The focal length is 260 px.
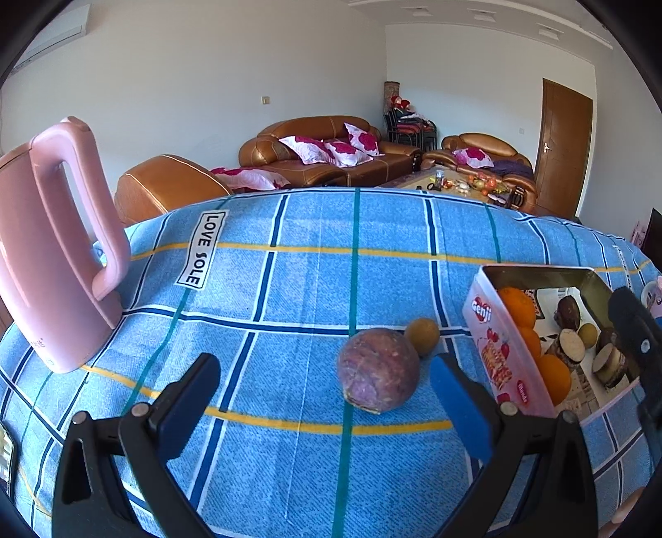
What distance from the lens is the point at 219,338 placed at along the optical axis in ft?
0.609

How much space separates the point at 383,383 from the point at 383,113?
174.35 inches

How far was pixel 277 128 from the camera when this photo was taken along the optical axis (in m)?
2.073

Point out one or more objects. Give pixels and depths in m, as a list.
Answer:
- purple fruit (377,376): 0.121 m
- tabletop (290,281): 0.223 m

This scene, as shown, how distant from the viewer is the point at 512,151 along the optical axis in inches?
93.54

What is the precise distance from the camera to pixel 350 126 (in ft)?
8.440

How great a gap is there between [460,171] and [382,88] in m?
2.109

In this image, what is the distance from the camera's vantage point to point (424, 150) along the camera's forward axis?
3114 millimetres

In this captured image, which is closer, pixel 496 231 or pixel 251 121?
pixel 496 231

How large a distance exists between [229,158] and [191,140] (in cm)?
42.8

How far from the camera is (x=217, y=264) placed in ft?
0.755

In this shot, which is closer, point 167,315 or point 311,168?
point 167,315

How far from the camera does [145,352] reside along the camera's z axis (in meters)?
0.169

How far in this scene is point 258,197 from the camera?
27.2 cm

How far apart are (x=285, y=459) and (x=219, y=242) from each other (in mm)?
206

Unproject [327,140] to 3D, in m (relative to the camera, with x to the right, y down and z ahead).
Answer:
(0.043, -1.501, 2.370)

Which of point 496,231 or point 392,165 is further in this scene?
point 392,165

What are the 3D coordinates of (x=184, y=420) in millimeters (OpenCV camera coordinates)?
(-47, 46, 67)
